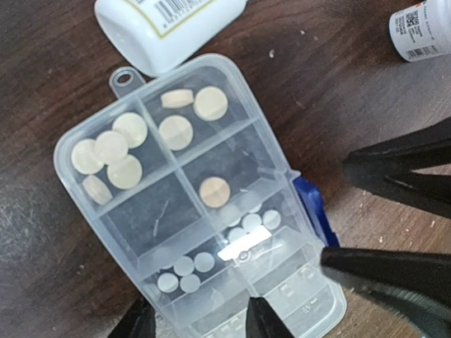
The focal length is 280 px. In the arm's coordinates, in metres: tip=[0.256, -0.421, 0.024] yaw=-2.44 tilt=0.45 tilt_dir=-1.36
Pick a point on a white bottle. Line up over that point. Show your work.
White bottle: pixel (158, 15)
Going straight down, the gripper lands at: (197, 302)
Offset right in the image ≈ -0.017 m
Offset up in the image ≈ 0.094 m
Image right, in the arm's axes = (cos(yaw), sin(yaw)) = (cos(-2.44), sin(-2.44)) = (-0.764, -0.645)
Image up, in the arm's axes = (-sin(yaw), cos(yaw)) = (0.645, -0.764)
Move = offset right × image right + offset up × image up = -0.017 × (-0.764, -0.645) + 0.094 × (0.645, -0.764) = (0.074, -0.061) m
Goal = tip + move = (0.256, -0.421) + (0.074, -0.061) = (0.330, -0.482) m
Distance to move = √(0.074² + (-0.061)²) = 0.096 m
Already lined up (within 0.02 m)? 0.096 ≥ 0.02, so no
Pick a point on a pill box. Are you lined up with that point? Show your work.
Pill box: pixel (189, 246)
Going straight down, the gripper lands at: (197, 302)
Offset right in the image ≈ -0.004 m
Offset up in the image ≈ 0.025 m
Image right, in the arm's axes = (cos(yaw), sin(yaw)) = (cos(-2.44), sin(-2.44)) = (-0.764, -0.645)
Image up, in the arm's axes = (-sin(yaw), cos(yaw)) = (0.645, -0.764)
Move = offset right × image right + offset up × image up = -0.004 × (-0.764, -0.645) + 0.025 × (0.645, -0.764) = (0.019, -0.017) m
Goal = tip + move = (0.256, -0.421) + (0.019, -0.017) = (0.275, -0.438) m
Distance to move = √(0.019² + (-0.017)²) = 0.025 m
Lined up (within 0.02 m)? 0.025 ≥ 0.02, so no
